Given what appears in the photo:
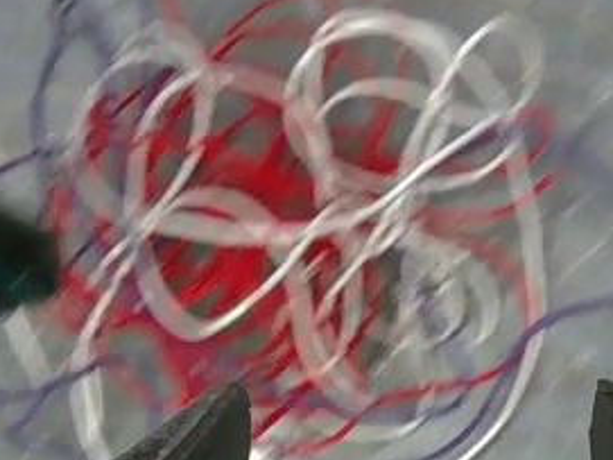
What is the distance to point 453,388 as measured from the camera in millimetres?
239

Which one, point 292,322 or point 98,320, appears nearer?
point 292,322

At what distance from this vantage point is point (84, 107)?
0.292 m

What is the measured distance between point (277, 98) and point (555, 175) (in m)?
0.086

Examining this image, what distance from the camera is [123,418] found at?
269 millimetres

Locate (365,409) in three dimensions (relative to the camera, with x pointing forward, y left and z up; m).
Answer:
(0.246, -0.017, -0.050)

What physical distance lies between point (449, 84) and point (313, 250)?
0.201ft

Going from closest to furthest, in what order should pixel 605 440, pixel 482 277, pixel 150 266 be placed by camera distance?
pixel 605 440
pixel 482 277
pixel 150 266

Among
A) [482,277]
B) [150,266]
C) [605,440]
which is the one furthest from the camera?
[150,266]

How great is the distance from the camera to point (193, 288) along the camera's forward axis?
0.269 m

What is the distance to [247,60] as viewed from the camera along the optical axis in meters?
0.277

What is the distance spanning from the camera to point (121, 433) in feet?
0.882

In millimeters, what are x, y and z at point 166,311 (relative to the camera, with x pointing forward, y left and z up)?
(271, 41, -25)

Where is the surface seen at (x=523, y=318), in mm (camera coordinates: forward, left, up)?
(236, -59, -24)

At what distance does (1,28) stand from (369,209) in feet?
0.460

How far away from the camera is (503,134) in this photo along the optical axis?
247 mm

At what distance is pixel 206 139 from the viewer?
0.906 ft

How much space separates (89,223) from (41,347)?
0.041 meters

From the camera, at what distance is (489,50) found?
0.829ft

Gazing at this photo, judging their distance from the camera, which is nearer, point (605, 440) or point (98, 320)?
point (605, 440)

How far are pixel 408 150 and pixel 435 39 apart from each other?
3.4cm

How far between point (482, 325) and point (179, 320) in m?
0.090
